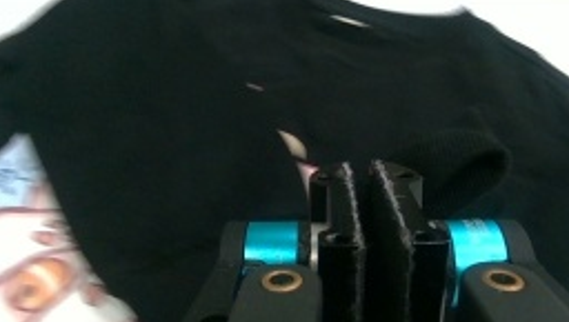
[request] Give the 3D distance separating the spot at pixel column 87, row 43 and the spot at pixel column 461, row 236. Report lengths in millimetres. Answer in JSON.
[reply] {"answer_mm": 271}
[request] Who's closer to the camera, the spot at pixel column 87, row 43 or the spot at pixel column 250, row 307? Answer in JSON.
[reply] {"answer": "spot at pixel column 250, row 307"}
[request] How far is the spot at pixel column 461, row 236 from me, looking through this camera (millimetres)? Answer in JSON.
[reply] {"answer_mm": 82}
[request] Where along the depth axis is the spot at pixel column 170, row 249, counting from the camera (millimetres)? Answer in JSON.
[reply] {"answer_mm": 196}
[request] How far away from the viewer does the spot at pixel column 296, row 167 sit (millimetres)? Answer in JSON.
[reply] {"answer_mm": 223}
